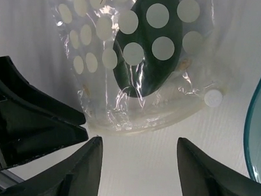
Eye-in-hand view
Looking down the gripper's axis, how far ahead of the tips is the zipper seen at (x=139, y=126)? ~8.8 cm
